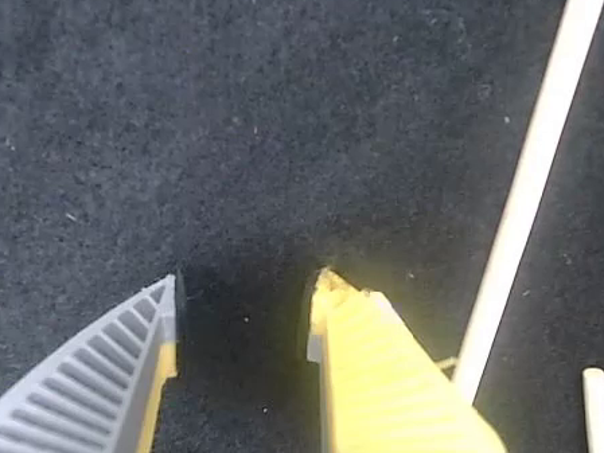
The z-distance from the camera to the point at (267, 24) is 4.4 in.
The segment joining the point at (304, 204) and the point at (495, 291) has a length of 1.7 in.
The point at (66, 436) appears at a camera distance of 3.2 in.
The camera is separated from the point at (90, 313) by 4.9 in.
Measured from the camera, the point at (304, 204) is 4.9 in away.
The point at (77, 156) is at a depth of 4.5 in.
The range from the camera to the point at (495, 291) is 5.2 in.
